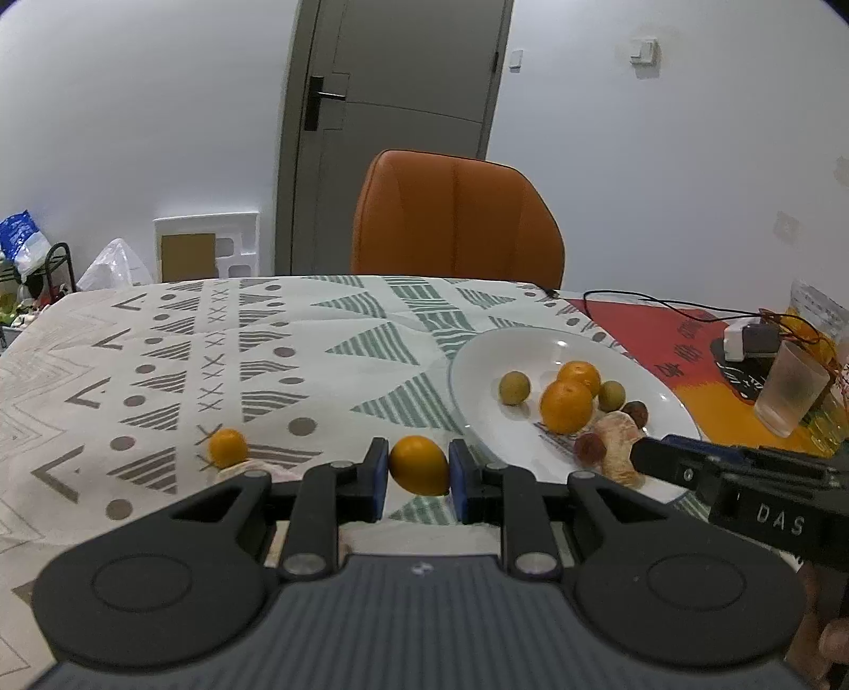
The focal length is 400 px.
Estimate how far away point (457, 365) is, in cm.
28.5
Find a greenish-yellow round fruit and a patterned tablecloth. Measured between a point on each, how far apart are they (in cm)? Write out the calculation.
Greenish-yellow round fruit: at (513, 388), depth: about 29.7 cm
Patterned tablecloth: at (211, 339), depth: about 32.0 cm
Difference in the image plane: about 26.2 cm
Depth difference = 32.0 - 29.7 = 2.3 cm
Distance = sqrt(difference in the image plane^2 + depth difference^2) = sqrt(26.2^2 + 2.3^2) = 26.3 cm
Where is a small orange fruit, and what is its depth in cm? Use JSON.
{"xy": [228, 447], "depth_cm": 20.5}
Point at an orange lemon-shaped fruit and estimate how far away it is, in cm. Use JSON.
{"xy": [418, 465], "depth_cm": 13.0}
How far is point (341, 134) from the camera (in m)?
1.39
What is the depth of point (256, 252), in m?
1.50
